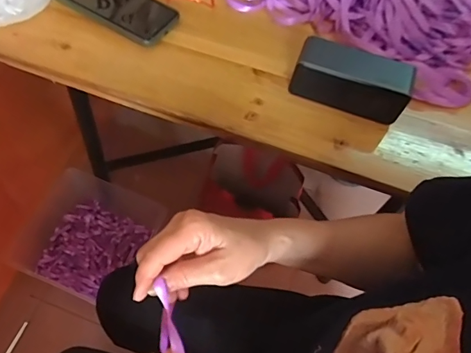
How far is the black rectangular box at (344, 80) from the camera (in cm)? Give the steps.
Endpoints: (296, 63), (410, 101)
Actual span ≈ 14.0 cm
Span in the image = √((410 - 296)² + (101 - 63)²) = 120 px
Focal length ≈ 420 px
Depth = focal length · actual span / span in the image = 420 · 14.0 / 120 = 49.0 cm
